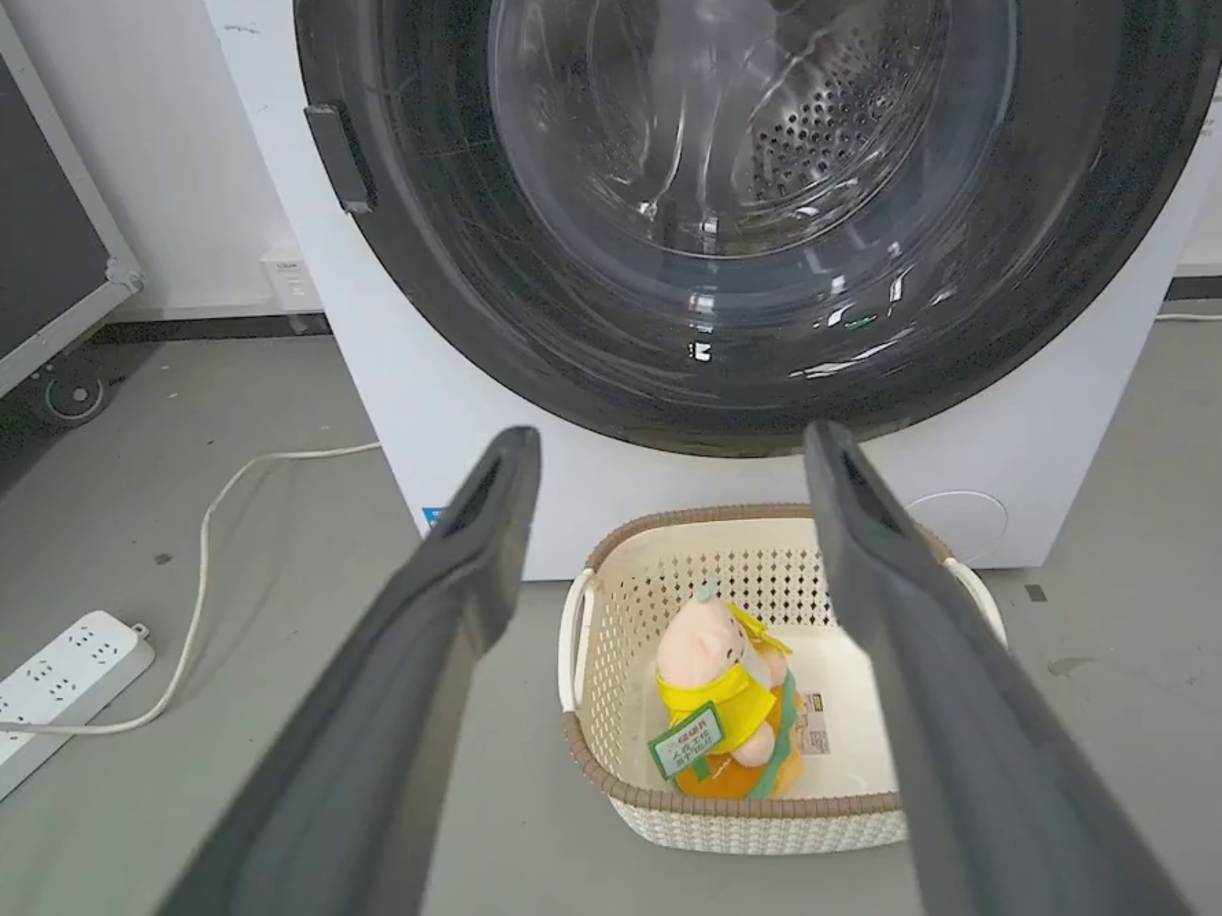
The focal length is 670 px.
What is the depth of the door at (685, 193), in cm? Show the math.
Physical size ≈ 47.4 cm
Endpoints: (335, 193), (1170, 193)
Apparent size = 1170 − 335 = 835 px
Distance from the camera = focal length × physical size ÷ apparent size = 670 × 47.4 ÷ 835 = 38.0 cm
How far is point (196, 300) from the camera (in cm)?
113.0
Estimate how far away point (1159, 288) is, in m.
0.459
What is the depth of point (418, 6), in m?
0.357
